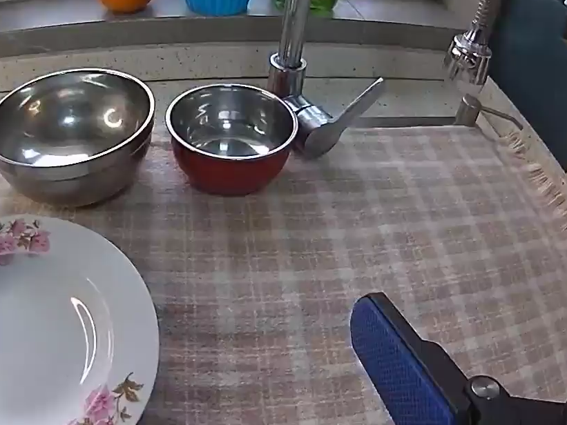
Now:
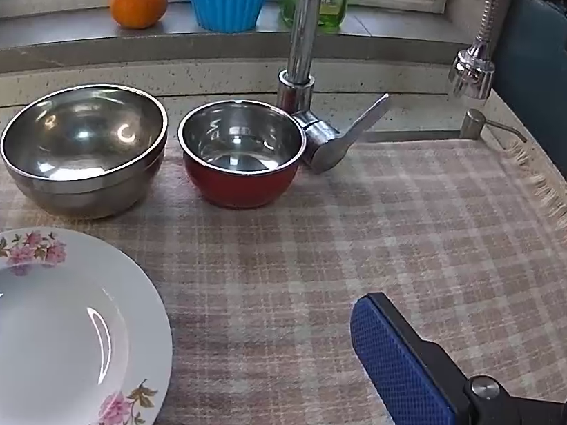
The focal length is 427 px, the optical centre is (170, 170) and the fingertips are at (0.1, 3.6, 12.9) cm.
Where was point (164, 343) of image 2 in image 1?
[150, 335]
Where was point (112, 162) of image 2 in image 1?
[97, 147]
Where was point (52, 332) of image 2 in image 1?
[36, 325]
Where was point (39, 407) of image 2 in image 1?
[23, 402]
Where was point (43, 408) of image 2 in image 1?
[27, 404]
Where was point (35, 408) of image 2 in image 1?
[19, 404]
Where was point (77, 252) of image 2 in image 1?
[61, 241]
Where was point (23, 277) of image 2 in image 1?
[7, 267]
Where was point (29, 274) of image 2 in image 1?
[12, 264]
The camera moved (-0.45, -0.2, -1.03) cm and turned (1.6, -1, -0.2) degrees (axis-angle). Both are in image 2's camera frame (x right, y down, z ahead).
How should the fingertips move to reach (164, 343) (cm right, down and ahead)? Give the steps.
Same point in image 1: (150, 335)
Lens distortion: small
Corrected for the turn = (150, 335) rotated by (-1.6, 1, 0.2) degrees = (157, 349)
Parallax in x = 157 − 164 = -7 px, too small to triangulate
Depth by eye ≈ 25.8 cm
Right of the camera ≈ -0.4 cm
Down from the camera ≈ 11.1 cm
Offset = (right, down, depth) − fingertips = (-0.4, 11.1, 25.8) − (0.1, 3.6, 12.9) = (-0.5, 7.5, 12.9) cm
Would closing now pinch that exact spot? no
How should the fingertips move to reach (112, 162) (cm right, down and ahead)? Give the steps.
Same point in image 1: (97, 147)
Lens distortion: small
Corrected for the turn = (97, 147) rotated by (-1.6, 1, 0.2) degrees = (105, 159)
Parallax in x = 105 − 112 = -7 px, too small to triangulate
Depth by eye ≈ 38.9 cm
Right of the camera = (x − centre x) × depth ÷ focal length = (112 − 170) × 38.9 ÷ 427 = -5.3 cm
Down from the camera = (y − centre y) × depth ÷ focal length = (162 − 170) × 38.9 ÷ 427 = -0.7 cm
Offset = (right, down, depth) − fingertips = (-5.3, -0.7, 38.9) − (0.1, 3.6, 12.9) = (-5.4, -4.3, 26.0) cm
Would closing now pinch that exact spot? no
